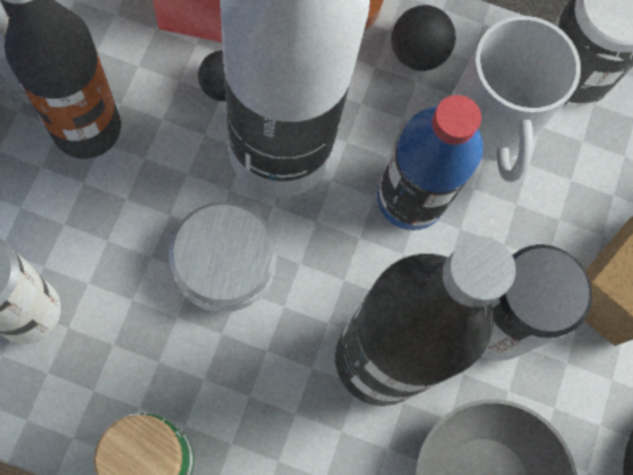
The jar near (611, 28) appears at a camera distance of 65 cm.
Point (372, 348) appears at a camera distance of 50 cm.
Point (475, 160) appears at a camera distance of 59 cm.
Point (387, 404) appears at a camera distance of 65 cm.
Point (61, 82) appears at a camera distance of 57 cm.
Point (423, 458) appears at a camera distance of 62 cm.
Relative to the camera, point (348, 459) sits at a depth of 65 cm.
